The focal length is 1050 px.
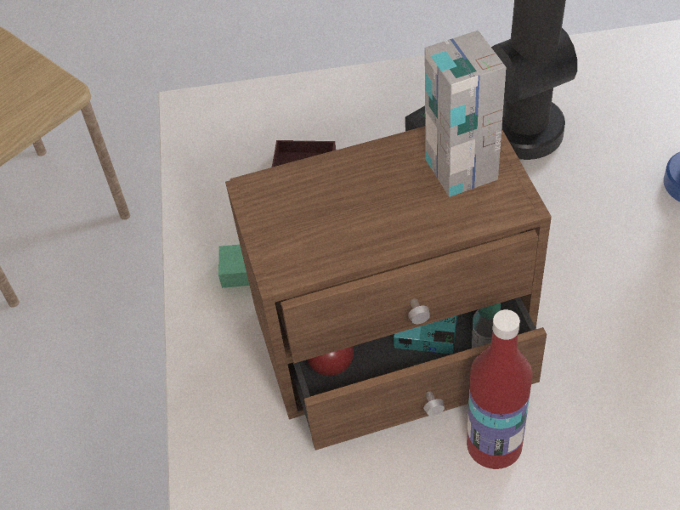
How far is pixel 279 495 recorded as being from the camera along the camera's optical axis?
141.5 centimetres

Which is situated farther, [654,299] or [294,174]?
[654,299]

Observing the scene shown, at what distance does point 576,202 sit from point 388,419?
1.690ft

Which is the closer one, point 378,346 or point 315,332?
point 315,332

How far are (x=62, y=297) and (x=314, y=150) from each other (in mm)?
1183

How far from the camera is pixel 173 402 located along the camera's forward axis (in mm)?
1516

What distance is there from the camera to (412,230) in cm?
130.1

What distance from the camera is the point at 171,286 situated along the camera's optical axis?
1.65 m

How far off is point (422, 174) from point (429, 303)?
166 millimetres

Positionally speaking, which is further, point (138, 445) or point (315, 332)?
point (138, 445)

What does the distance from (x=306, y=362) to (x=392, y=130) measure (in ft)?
1.63

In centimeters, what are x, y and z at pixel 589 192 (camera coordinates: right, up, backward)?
(40.6, 10.2, -170.4)

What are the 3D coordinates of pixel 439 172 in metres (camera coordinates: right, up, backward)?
(0.127, 0.105, -1.330)

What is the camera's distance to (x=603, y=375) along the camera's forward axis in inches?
58.81

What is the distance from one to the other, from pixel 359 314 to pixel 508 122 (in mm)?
582

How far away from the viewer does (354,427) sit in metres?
1.42

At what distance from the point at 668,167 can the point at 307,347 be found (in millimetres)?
711

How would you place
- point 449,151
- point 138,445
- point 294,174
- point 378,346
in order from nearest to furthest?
point 449,151 → point 294,174 → point 378,346 → point 138,445

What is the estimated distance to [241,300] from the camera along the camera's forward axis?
1620 millimetres

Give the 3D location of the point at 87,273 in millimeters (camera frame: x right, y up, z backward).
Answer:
(-667, -48, -2763)

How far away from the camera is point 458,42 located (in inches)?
48.05

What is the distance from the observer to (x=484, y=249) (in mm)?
1295

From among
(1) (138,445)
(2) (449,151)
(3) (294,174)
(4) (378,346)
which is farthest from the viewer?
(1) (138,445)
